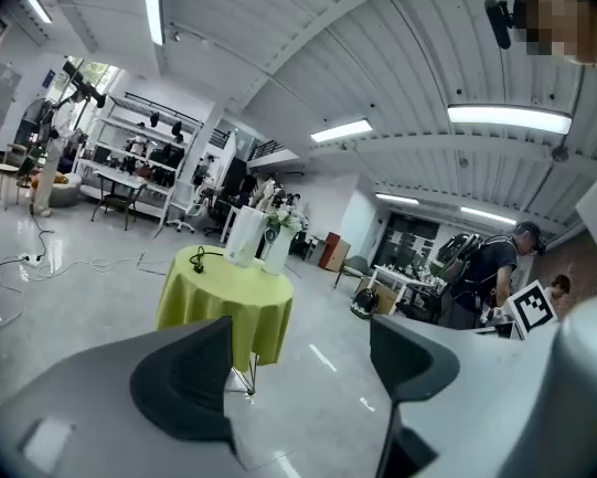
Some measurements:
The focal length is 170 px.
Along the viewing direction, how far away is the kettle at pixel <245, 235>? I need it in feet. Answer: 2.2 ft
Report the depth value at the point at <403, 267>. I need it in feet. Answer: 9.5 ft
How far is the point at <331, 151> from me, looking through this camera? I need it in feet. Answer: 11.2 ft
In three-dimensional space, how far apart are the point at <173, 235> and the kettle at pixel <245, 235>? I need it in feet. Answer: 7.9 ft
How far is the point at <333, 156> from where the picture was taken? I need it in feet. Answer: 12.5 ft
